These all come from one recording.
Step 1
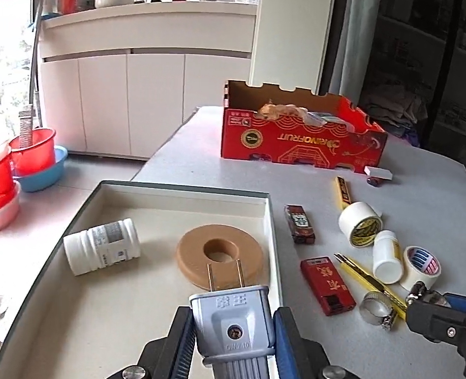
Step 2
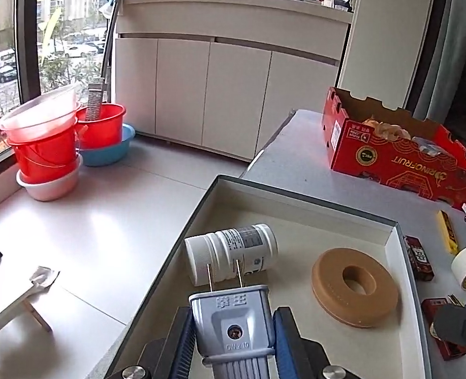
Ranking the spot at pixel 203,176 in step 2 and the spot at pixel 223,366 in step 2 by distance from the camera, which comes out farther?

My answer is the spot at pixel 203,176 in step 2.

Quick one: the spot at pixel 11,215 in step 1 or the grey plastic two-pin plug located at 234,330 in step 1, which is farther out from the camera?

That would be the spot at pixel 11,215 in step 1.

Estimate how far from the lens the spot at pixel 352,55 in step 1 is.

That's 920 millimeters.

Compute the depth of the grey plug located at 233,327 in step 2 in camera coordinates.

103 millimeters, roughly.

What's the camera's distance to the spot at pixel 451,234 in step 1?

About 389 millimeters from the camera.

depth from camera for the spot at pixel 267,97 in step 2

It's roughly 1283 millimeters from the lens.

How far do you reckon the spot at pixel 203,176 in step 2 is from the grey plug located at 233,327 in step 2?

The distance is about 1334 millimeters.

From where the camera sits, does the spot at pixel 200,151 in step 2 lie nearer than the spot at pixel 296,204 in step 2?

Nope

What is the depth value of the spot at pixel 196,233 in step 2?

Estimated at 263 millimeters.

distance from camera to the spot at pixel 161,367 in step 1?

The camera is 74 millimeters from the spot at pixel 161,367 in step 1.

